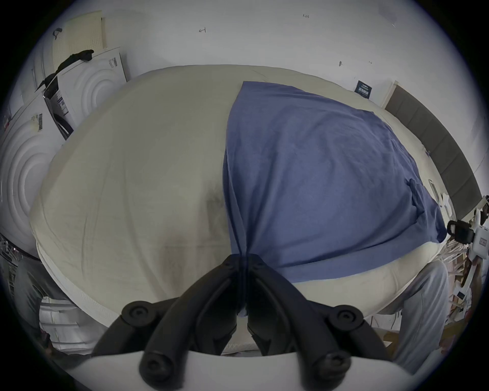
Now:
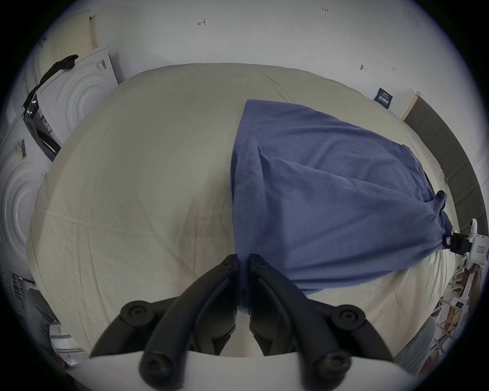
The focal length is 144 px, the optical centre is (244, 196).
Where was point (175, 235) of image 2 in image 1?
[203, 133]
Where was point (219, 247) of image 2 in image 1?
[232, 136]
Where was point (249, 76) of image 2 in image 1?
[244, 72]
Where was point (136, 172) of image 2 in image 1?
[172, 114]
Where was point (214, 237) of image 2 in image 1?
[229, 132]
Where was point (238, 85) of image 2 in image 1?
[236, 77]
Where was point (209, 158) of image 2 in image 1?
[223, 106]
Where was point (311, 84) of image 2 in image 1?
[293, 77]
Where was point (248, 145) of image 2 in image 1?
[246, 101]
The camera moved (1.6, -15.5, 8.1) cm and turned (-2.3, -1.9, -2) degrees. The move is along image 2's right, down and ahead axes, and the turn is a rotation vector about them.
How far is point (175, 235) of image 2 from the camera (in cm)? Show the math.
In image 1: (203, 133)
Lens distortion: too large to triangulate
Depth by eye: about 13.7 cm
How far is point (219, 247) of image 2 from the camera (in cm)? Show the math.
In image 1: (232, 136)
Lens distortion: small
Corrected for the turn = (232, 136) rotated by (2.3, 1.9, 2) degrees = (239, 129)
Disparity in y = 129 - 247 = -118 px
Pixels from centre = 129 - 196 = -67 px
Depth = (focal length * move down - pixels from centre * move ahead) / disparity = (144 * (-15.5) - (-67) * 8.1) / (-118) = (-2232 - (-542.7)) / (-118) = -1689.3 / (-118) = 14.3 cm
